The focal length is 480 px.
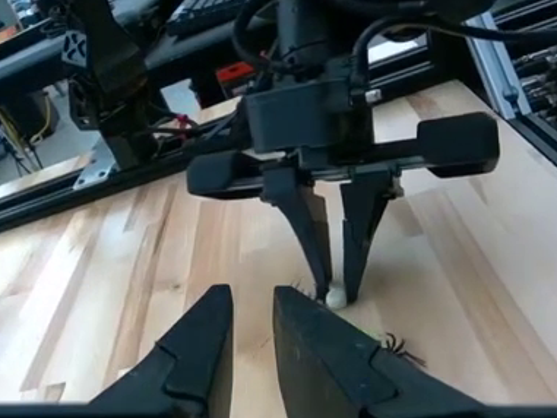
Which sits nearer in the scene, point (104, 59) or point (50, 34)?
point (104, 59)

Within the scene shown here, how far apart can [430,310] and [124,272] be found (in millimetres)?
258

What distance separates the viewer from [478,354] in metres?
0.252

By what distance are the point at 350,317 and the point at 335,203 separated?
0.126 metres

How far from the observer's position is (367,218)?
29.1 cm

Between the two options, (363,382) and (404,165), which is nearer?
(363,382)

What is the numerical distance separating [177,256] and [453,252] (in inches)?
8.54

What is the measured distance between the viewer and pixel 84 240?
486mm

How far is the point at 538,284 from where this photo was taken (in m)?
0.277

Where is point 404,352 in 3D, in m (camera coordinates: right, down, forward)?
(0.066, 0.078, 0.264)

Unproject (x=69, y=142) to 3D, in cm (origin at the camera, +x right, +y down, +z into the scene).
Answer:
(-163.2, -52.3, 352.2)

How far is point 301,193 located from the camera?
30.1 cm

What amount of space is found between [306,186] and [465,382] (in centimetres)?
14.1

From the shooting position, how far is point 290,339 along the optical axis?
89mm

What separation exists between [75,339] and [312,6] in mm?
293

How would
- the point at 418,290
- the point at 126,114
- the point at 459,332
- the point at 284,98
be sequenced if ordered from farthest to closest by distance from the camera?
the point at 126,114, the point at 418,290, the point at 459,332, the point at 284,98

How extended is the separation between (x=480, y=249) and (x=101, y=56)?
38.3 cm

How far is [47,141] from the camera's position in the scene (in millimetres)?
3778

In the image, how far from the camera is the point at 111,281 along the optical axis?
1.324 ft

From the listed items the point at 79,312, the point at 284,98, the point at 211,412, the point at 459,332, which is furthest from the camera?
the point at 79,312

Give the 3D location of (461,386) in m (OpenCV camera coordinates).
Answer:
(0.087, 0.086, 0.240)

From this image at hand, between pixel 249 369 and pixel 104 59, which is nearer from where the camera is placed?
pixel 249 369

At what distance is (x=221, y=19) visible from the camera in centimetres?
79.1
